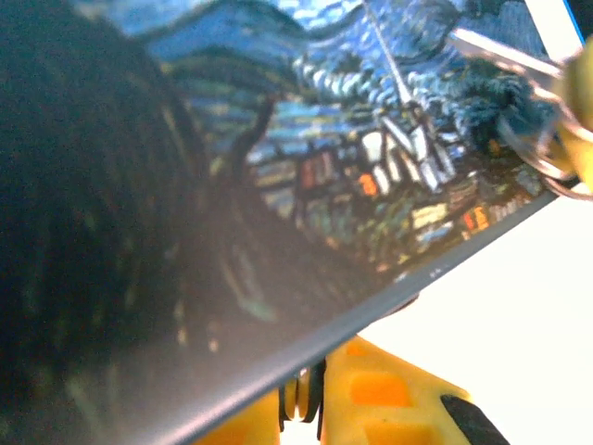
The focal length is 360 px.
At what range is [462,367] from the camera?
15.6cm

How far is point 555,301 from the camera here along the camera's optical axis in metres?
0.218

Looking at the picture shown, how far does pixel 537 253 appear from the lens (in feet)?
0.732

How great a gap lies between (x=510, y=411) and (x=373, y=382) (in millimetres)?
142

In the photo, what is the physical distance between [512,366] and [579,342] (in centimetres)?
8.2

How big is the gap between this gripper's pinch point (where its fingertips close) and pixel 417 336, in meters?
0.072

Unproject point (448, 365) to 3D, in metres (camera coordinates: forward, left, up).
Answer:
(0.152, -0.065, -0.061)

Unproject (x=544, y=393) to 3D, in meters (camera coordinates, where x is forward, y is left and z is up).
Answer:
(0.185, -0.129, -0.089)

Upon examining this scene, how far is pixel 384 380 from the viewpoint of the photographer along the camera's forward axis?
6.7 cm

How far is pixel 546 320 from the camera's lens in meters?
0.207

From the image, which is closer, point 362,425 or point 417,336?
point 362,425

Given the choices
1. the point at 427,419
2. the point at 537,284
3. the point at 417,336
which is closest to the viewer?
the point at 427,419

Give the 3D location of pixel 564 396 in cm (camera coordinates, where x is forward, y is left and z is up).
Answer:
(19.5, -14.7, -9.5)

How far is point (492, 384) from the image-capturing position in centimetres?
16.4

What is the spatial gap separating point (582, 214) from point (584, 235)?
0.062ft

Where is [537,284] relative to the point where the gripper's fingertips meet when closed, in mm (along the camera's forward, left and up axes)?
(120, -143, -3)

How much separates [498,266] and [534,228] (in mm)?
59

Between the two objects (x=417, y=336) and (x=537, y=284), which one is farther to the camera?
(x=537, y=284)

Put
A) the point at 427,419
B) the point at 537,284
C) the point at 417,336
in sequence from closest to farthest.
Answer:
the point at 427,419
the point at 417,336
the point at 537,284

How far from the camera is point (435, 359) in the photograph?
148 mm

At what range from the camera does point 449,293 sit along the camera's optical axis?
0.542 ft

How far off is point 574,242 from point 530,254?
0.074m

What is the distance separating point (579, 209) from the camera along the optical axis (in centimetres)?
28.2

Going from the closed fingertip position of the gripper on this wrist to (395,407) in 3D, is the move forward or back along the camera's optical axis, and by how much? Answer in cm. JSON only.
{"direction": "back", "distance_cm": 3.4}
